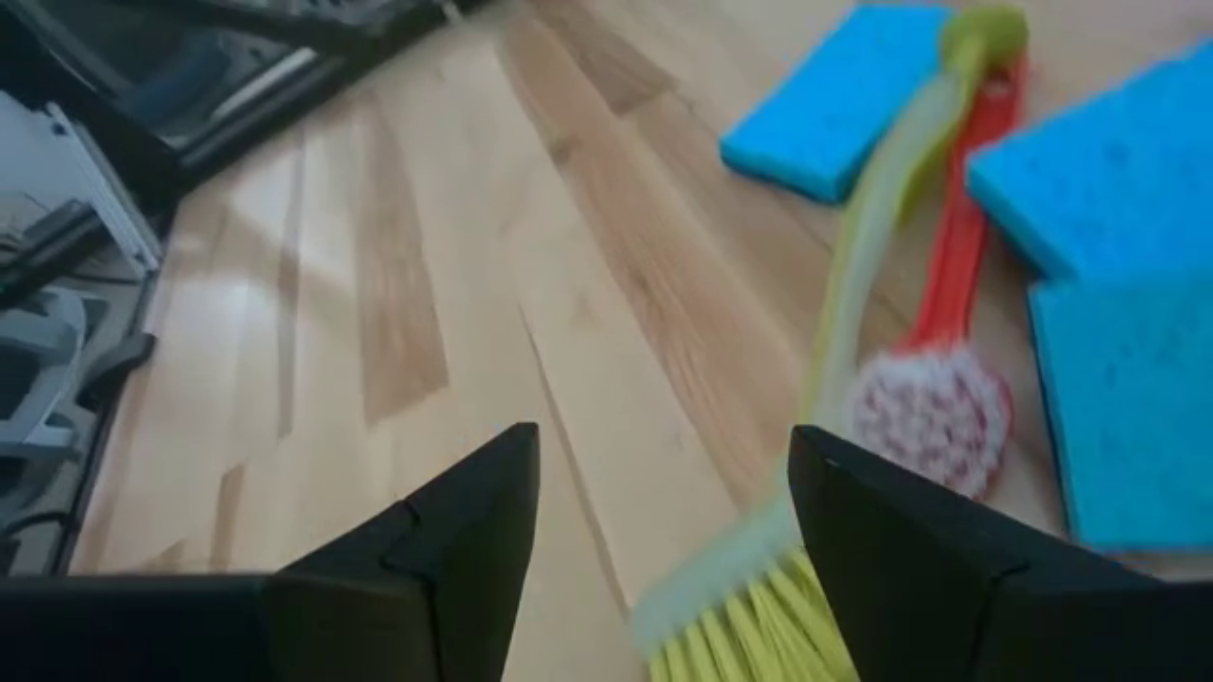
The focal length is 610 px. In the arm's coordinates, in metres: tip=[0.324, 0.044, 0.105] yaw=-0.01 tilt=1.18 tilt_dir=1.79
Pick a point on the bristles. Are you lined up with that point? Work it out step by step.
Bristles: at (747, 610)
Where the gripper would land if it went straight down: (773, 577)
Gap right in the picture ≈ -0.008 m
Gap up in the picture ≈ -0.006 m
Picture right, in the arm's axes = (cos(yaw), sin(yaw)) = (cos(-0.01), sin(-0.01)) = (1.000, -0.010)
Picture up, in the arm's axes = (-sin(yaw), cos(yaw)) = (0.010, 1.000)
Move = gap right · picture right + gap up · picture up = -0.008 · (1.000, -0.010) + (-0.006) · (0.010, 1.000) = (-0.008, -0.006) m
New position = tip + move = (0.324, 0.044) + (-0.008, -0.006) = (0.316, 0.038) m
Distance to move = √((-0.008)² + (-0.006)²) = 0.010 m
Lined up (within 0.02 m)? 0.010 < 0.02, so yes
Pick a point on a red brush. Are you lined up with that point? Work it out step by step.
Red brush: at (933, 396)
Where the gripper would land if it went straight down: (773, 577)
Gap right in the picture ≈ 0.050 m
Gap up in the picture ≈ 0.029 m
Picture right, in the arm's axes = (cos(yaw), sin(yaw)) = (cos(-0.01), sin(-0.01)) = (1.000, -0.010)
Picture up, in the arm's axes = (-sin(yaw), cos(yaw)) = (0.010, 1.000)
Move = gap right · picture right + gap up · picture up = 0.050 · (1.000, -0.010) + 0.029 · (0.010, 1.000) = (0.050, 0.029) m
New position = tip + move = (0.324, 0.044) + (0.050, 0.029) = (0.374, 0.073) m
Distance to move = √(0.050² + 0.029²) = 0.058 m
Lined up (within 0.02 m)? 0.058 ≥ 0.02, so no
